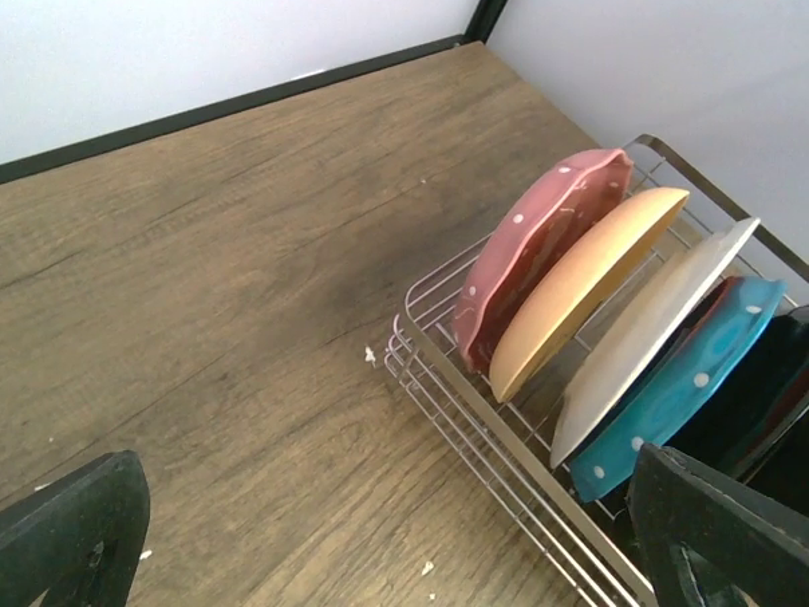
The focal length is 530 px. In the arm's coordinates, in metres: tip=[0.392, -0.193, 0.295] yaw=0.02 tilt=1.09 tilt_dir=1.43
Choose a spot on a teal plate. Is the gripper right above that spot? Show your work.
Teal plate: pixel (709, 349)
Going straight down, the gripper lands: below the picture
Gap right in the picture ≈ 0.214 m
Gap up in the picture ≈ 0.114 m
Picture right, in the arm's axes = (cos(yaw), sin(yaw)) = (cos(0.02), sin(0.02)) = (1.000, 0.020)
Picture up, in the arm's axes = (-sin(yaw), cos(yaw)) = (-0.020, 1.000)
Move = gap right × picture right + gap up × picture up = 0.214 × (1.000, 0.020) + 0.114 × (-0.020, 1.000) = (0.212, 0.118) m
Target = tip + move = (0.392, -0.193) + (0.212, 0.118) = (0.604, -0.075) m
Length of the move = √(0.212² + 0.118²) = 0.243 m
Lined up (within 0.02 m)? 0.243 ≥ 0.02, so no
